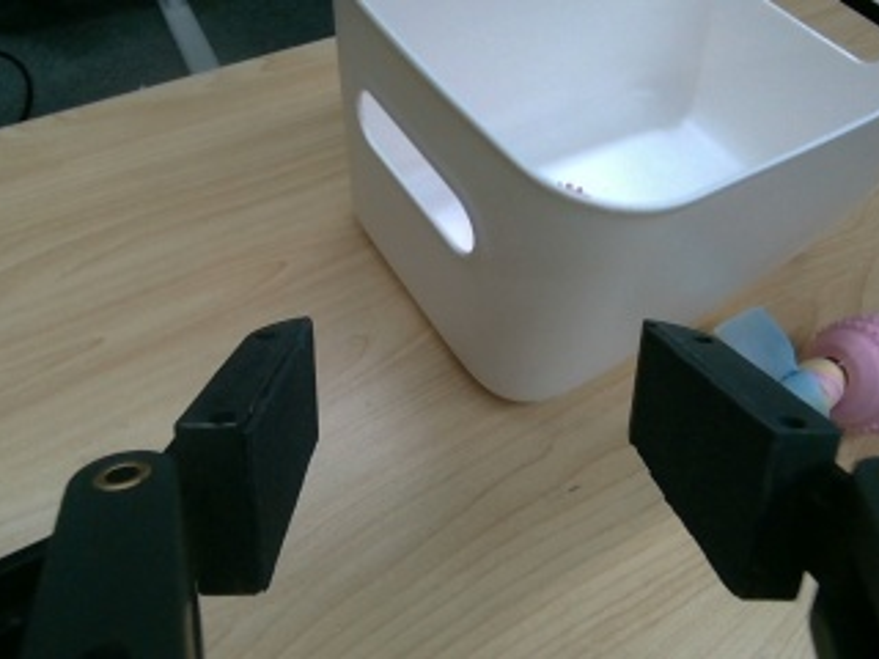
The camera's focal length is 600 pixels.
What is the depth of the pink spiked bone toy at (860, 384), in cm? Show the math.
True size ≈ 5.2 cm
Opposite edges: (858, 315), (862, 431)
Size in pixels = sqrt((862 - 858)^2 + (431 - 315)^2) = 116 px
Distance = focal length * true size / size in pixels = 600 * 5.2 / 116 = 26.9 cm
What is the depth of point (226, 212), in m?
0.339
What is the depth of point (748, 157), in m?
0.369
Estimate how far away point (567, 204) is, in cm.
16.1
